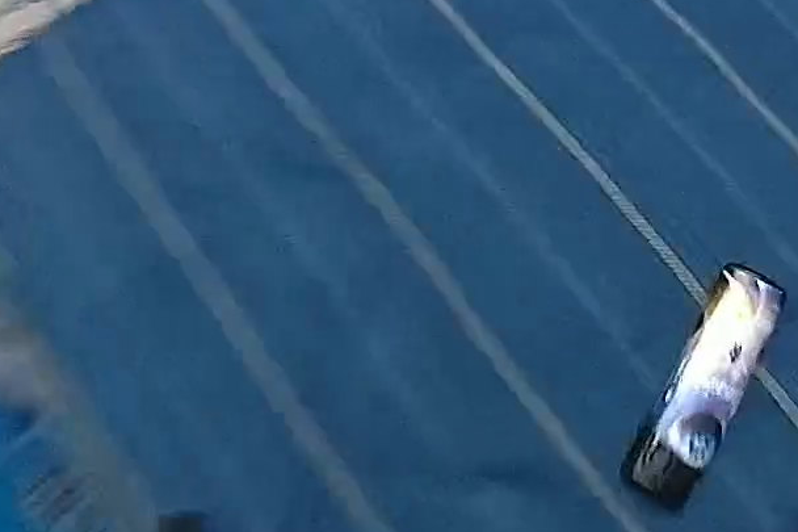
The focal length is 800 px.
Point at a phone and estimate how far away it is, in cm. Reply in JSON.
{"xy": [673, 449], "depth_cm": 25.1}
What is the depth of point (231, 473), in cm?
25.8
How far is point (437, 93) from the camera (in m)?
0.291
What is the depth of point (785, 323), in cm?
26.7
